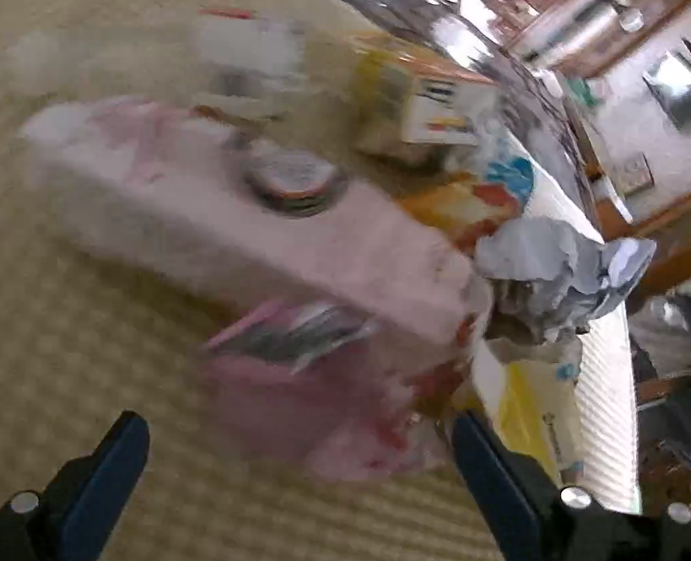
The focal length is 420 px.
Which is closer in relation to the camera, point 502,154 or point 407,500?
point 407,500

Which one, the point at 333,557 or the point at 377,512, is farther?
the point at 377,512

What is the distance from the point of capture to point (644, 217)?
2.280m

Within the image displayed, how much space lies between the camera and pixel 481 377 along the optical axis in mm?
149

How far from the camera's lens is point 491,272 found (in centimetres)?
18.4

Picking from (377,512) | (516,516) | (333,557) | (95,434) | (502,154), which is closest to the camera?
(516,516)

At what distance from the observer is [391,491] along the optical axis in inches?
6.83

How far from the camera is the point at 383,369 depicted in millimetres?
136

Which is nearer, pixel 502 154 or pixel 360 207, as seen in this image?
pixel 360 207

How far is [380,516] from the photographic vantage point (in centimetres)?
16.5

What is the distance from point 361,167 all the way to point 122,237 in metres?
0.161

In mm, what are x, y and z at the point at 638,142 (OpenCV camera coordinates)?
(2330, -1103, 2523)

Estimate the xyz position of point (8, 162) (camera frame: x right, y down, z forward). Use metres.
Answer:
(-0.144, -0.055, 0.131)

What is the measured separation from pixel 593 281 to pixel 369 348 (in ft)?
0.394

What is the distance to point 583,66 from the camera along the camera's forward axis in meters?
3.301

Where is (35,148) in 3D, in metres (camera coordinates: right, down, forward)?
(-0.099, -0.045, 0.102)

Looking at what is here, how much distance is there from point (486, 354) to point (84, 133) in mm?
167

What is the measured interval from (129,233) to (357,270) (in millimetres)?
75

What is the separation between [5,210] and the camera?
0.124 meters

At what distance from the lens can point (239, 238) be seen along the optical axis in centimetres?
12.1

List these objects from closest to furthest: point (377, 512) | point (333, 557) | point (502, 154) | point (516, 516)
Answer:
point (516, 516) < point (333, 557) < point (377, 512) < point (502, 154)

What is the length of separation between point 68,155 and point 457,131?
0.184 m

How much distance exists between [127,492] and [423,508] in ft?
0.486
